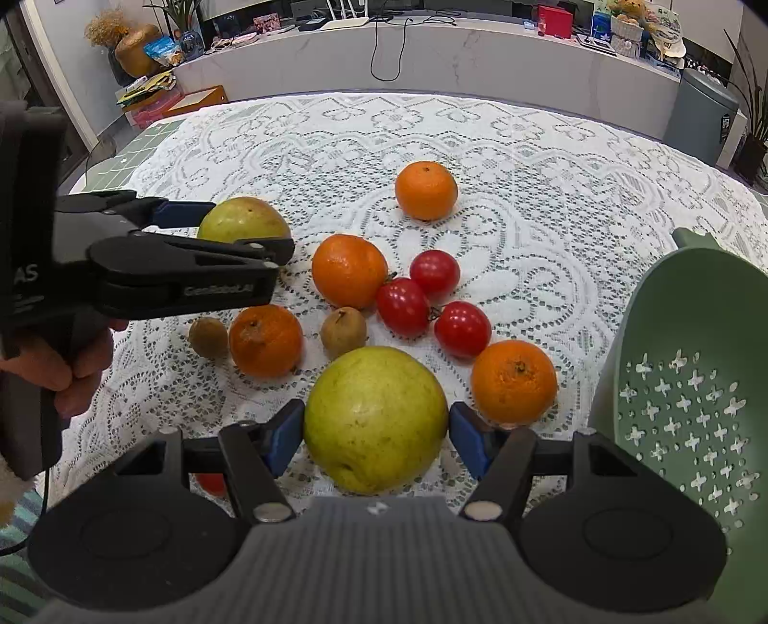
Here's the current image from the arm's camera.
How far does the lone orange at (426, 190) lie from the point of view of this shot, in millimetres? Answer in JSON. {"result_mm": 238}
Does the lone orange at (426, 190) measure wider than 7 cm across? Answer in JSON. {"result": false}
